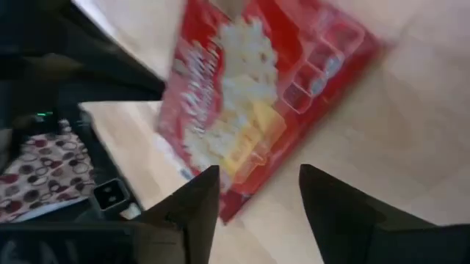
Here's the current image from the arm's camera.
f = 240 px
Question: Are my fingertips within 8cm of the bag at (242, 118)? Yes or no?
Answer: yes

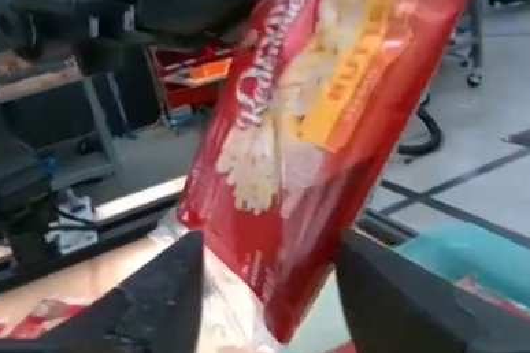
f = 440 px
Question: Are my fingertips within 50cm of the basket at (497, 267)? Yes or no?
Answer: yes

